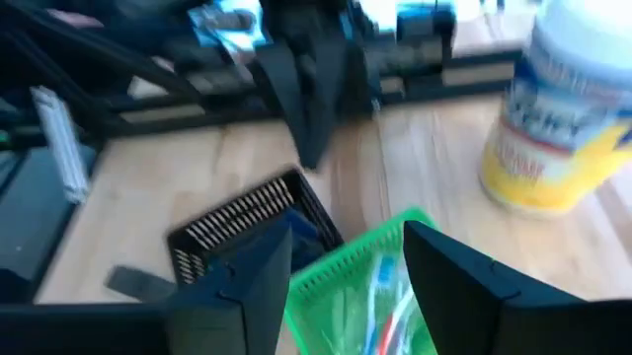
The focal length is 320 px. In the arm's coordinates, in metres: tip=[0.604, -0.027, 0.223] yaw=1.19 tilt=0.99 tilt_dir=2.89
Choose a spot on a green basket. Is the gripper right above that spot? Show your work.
Green basket: at (335, 276)
Spot straight below the gripper: (381, 338)
Gap right in the image ≈ -0.033 m
Gap up in the image ≈ 0.044 m
Image right, in the arm's axes = (cos(yaw), sin(yaw)) = (cos(1.19), sin(1.19)) = (0.372, 0.928)
Image up, in the arm's axes = (-sin(yaw), cos(yaw)) = (-0.928, 0.372)
Move = gap right × image right + gap up × image up = -0.033 × (0.372, 0.928) + 0.044 × (-0.928, 0.372) = (-0.053, -0.014) m
New position = tip + move = (0.604, -0.027) + (-0.053, -0.014) = (0.551, -0.041) m
Length of the move = √((-0.053)² + (-0.014)²) = 0.055 m
Lined up (within 0.02 m)? 0.055 ≥ 0.02, so no
